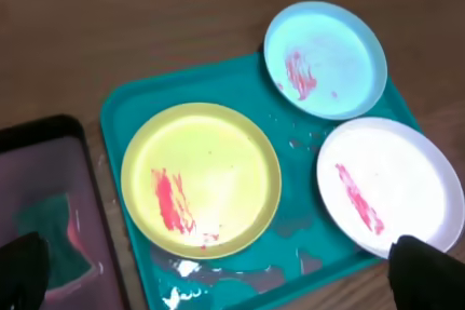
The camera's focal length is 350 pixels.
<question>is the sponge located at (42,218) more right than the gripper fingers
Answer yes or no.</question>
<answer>no</answer>
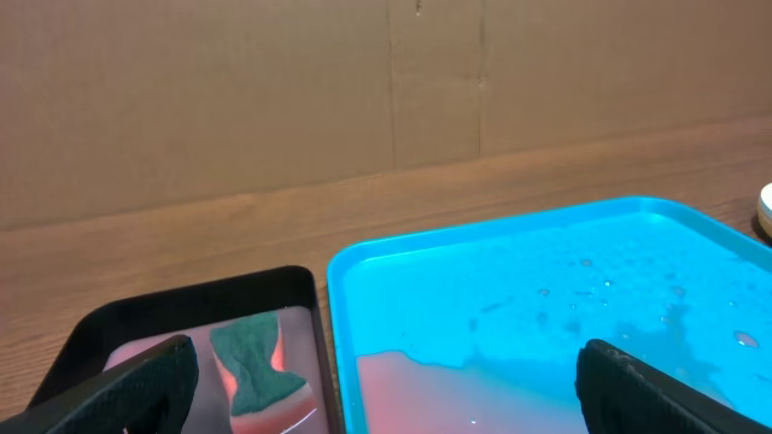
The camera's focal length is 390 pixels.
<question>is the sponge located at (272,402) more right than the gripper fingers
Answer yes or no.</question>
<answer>no</answer>
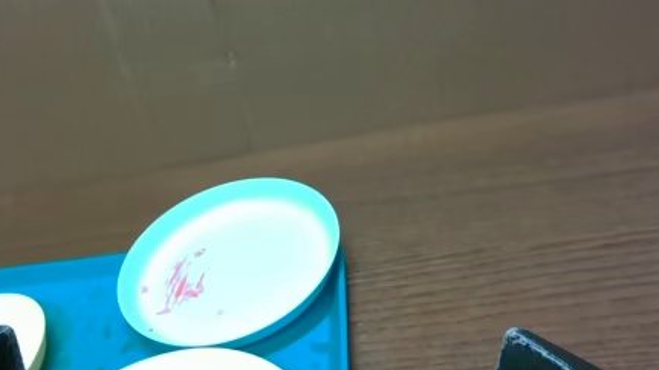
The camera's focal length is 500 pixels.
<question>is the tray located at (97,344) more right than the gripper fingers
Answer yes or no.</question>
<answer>no</answer>
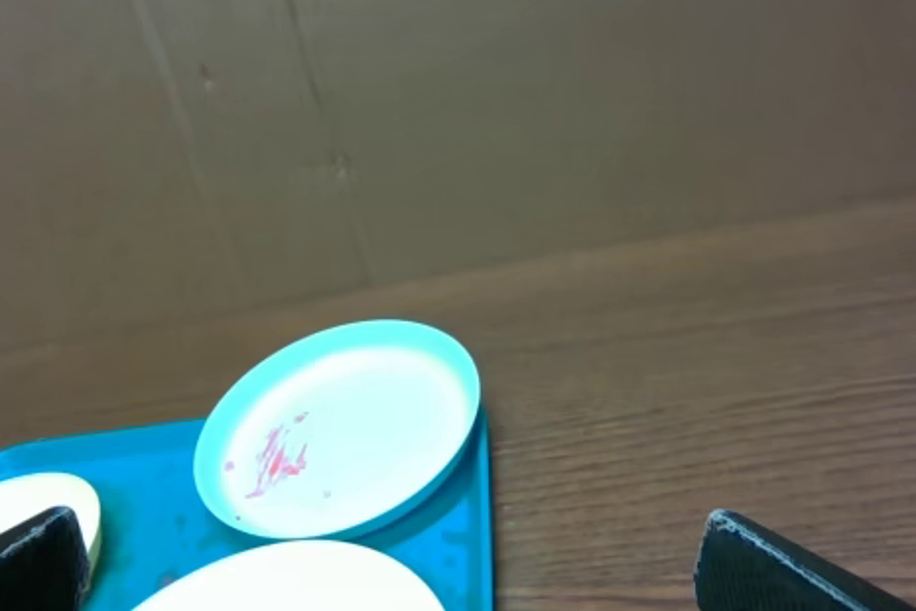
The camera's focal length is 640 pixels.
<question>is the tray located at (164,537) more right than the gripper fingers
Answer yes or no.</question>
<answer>no</answer>
